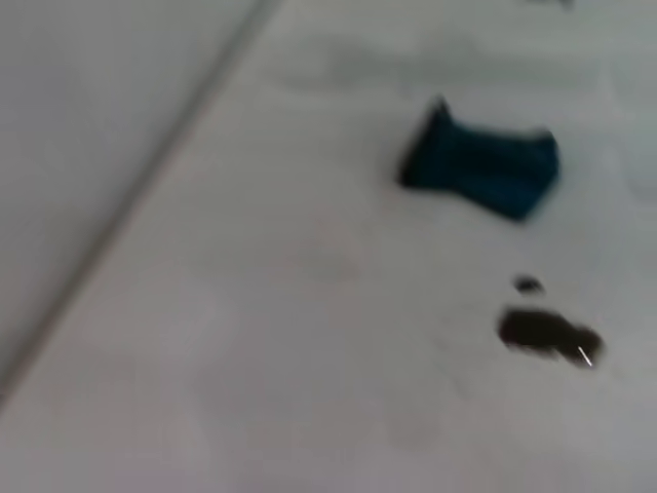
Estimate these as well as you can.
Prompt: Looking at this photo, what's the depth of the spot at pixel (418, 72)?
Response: About 61.3 centimetres.

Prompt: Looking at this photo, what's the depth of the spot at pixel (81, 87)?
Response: About 43.3 centimetres.

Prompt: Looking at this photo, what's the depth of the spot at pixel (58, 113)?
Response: About 41.4 centimetres.

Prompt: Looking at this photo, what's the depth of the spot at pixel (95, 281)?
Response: About 46.6 centimetres.

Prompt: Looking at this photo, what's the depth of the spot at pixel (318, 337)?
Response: About 41.6 centimetres.

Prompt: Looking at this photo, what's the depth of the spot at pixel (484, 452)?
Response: About 35.4 centimetres.

